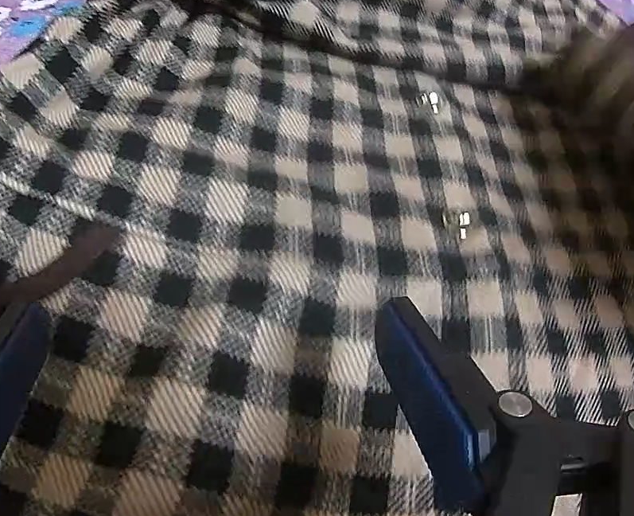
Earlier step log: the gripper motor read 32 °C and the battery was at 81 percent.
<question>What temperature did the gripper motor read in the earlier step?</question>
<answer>32 °C</answer>
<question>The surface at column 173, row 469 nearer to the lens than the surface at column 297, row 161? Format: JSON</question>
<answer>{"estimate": true}</answer>
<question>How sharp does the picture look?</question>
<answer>The picture is somewhat soft and grainy, with blur in places such as the upper right.</answer>
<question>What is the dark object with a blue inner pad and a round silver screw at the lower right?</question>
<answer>It is one of the gripper's fingers.</answer>
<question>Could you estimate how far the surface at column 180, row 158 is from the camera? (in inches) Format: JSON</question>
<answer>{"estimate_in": 7}</answer>
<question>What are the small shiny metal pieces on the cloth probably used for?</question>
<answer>Fastening the cloth closed</answer>
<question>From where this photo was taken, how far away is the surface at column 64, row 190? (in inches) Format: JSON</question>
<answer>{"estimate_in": 6}</answer>
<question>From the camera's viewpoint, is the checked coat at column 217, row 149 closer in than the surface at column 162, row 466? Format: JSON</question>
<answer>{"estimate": false}</answer>
